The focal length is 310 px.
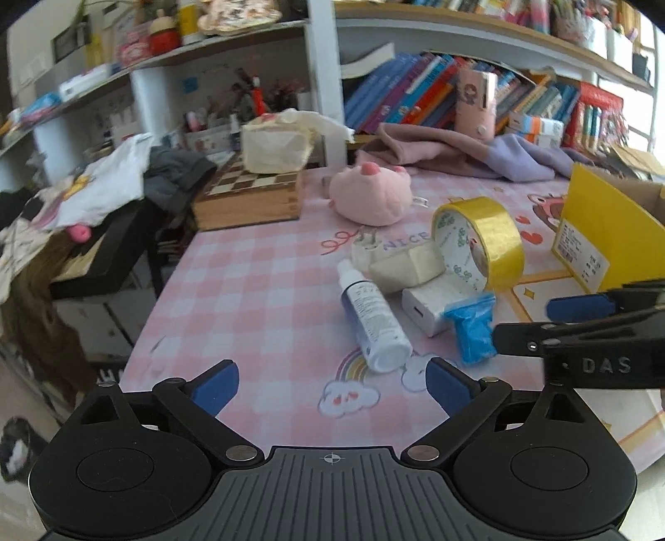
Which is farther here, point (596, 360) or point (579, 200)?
point (579, 200)

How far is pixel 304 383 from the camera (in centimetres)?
22.0

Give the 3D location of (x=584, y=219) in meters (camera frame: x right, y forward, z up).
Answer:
(0.271, 0.249, 0.073)

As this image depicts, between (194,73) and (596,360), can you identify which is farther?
(194,73)

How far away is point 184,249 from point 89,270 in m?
0.528

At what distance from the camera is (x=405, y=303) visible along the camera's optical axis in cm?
25.7

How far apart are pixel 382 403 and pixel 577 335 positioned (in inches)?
5.38

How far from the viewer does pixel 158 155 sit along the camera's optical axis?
47.1 cm

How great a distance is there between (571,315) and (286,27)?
64.8 centimetres

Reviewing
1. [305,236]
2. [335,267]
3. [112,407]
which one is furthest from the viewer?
[305,236]

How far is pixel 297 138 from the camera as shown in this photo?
1.266 ft

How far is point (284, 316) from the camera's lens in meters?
0.273

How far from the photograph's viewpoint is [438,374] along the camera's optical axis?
121 millimetres

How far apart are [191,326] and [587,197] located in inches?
16.76

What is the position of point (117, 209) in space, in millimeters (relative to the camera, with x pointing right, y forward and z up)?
(-374, 429, 135)

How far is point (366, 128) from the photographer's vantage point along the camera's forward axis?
23.79 inches

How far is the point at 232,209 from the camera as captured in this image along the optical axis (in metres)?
0.394

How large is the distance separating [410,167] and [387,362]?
0.410m

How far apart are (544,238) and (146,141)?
2.229ft

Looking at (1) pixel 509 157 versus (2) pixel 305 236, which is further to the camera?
(1) pixel 509 157

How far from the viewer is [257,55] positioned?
0.641 meters

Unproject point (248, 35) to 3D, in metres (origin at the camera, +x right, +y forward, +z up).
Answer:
(-0.172, 0.454, 0.506)

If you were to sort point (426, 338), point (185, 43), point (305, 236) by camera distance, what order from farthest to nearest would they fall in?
point (185, 43) > point (305, 236) > point (426, 338)
